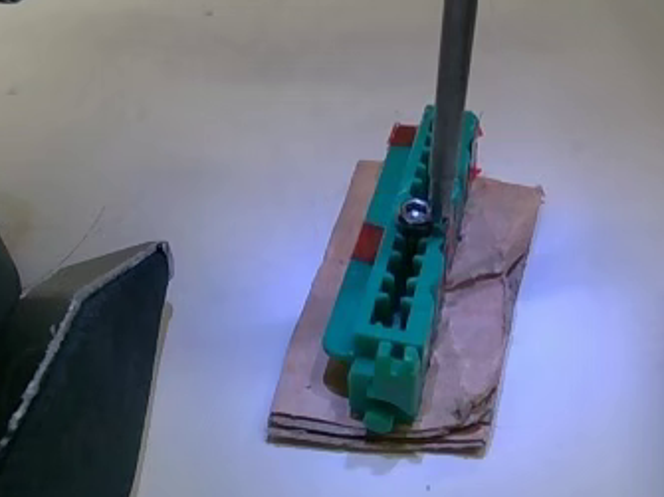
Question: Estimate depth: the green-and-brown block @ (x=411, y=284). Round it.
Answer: The camera is 0.09 m from the green-and-brown block @ (x=411, y=284).

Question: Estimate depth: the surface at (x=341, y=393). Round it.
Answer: The camera is 0.10 m from the surface at (x=341, y=393).

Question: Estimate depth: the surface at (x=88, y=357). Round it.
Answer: The camera is 0.08 m from the surface at (x=88, y=357).

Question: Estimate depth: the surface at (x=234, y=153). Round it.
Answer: The camera is 0.13 m from the surface at (x=234, y=153).

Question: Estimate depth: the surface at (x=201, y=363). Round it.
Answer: The camera is 0.10 m from the surface at (x=201, y=363).

